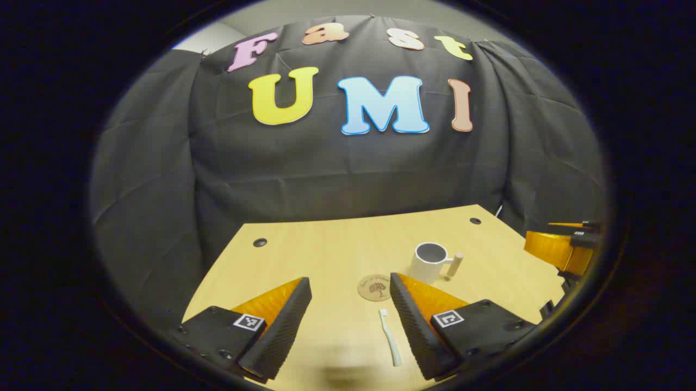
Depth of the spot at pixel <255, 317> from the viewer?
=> I'd estimate 6.6 centimetres.
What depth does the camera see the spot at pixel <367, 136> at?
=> 73.3 centimetres, roughly.
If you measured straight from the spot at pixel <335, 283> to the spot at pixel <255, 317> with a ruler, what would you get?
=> 37.9 centimetres or so.
